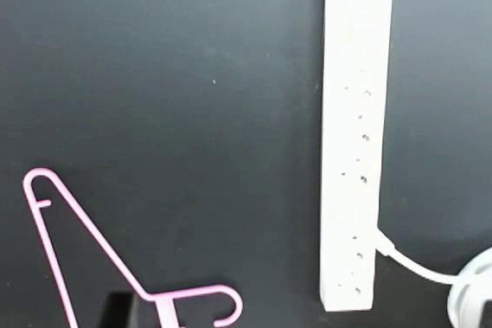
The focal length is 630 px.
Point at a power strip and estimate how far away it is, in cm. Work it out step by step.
Pixel: (356, 150)
Edges: (322, 121), (384, 125)
Size in pixels = √((384 - 322)² + (125 - 121)²) = 62 px
Real size ≈ 5.8 cm
Depth = focal length × real size / size in pixels = 630 × 5.8 / 62 = 58.9 cm
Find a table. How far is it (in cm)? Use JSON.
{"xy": [188, 91], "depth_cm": 61.3}
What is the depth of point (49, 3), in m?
0.581
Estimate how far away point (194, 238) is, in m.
0.684
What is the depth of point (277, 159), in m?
0.641
